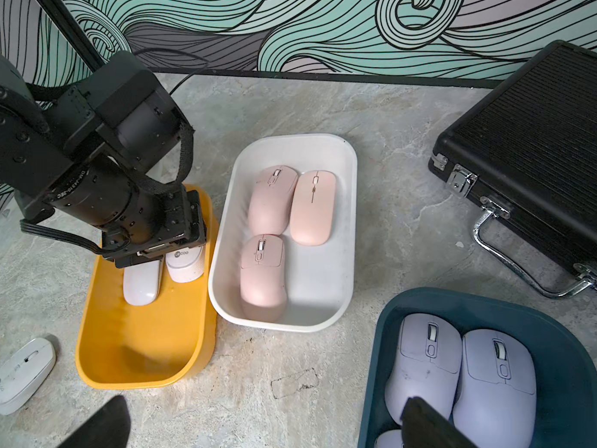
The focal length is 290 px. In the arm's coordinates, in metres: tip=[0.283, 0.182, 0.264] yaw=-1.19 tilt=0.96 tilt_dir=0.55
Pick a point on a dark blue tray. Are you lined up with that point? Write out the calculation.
Dark blue tray: at (579, 397)
Where the gripper would land if lowered vertically: (312, 414)
Gap right in the picture ≈ 0.220 m
Gap up in the picture ≈ 0.013 m
Picture right, in the arm's axes = (cos(yaw), sin(yaw)) = (cos(-1.19), sin(-1.19)) = (0.372, -0.928)
Picture up, in the arm's axes = (-sin(yaw), cos(yaw)) = (0.928, 0.372)
Move = gap right × picture right + gap up × picture up = 0.220 × (0.372, -0.928) + 0.013 × (0.928, 0.372) = (0.094, -0.199) m
Target = tip + move = (0.283, 0.182) + (0.094, -0.199) = (0.377, -0.017) m
Distance to move = √(0.094² + (-0.199)²) = 0.220 m
Lined up (within 0.02 m)? 0.220 ≥ 0.02, so no
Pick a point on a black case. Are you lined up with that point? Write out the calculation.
Black case: at (579, 149)
Where the gripper would land if lowered vertically: (312, 414)
Gap right in the picture ≈ 0.303 m
Gap up in the picture ≈ 0.235 m
Picture right, in the arm's axes = (cos(yaw), sin(yaw)) = (cos(-1.19), sin(-1.19)) = (0.372, -0.928)
Picture up, in the arm's axes = (-sin(yaw), cos(yaw)) = (0.928, 0.372)
Move = gap right × picture right + gap up × picture up = 0.303 × (0.372, -0.928) + 0.235 × (0.928, 0.372) = (0.331, -0.194) m
Target = tip + move = (0.283, 0.182) + (0.331, -0.194) = (0.614, -0.012) m
Distance to move = √(0.331² + (-0.194)²) = 0.384 m
Lined up (within 0.02 m)? 0.384 ≥ 0.02, so no
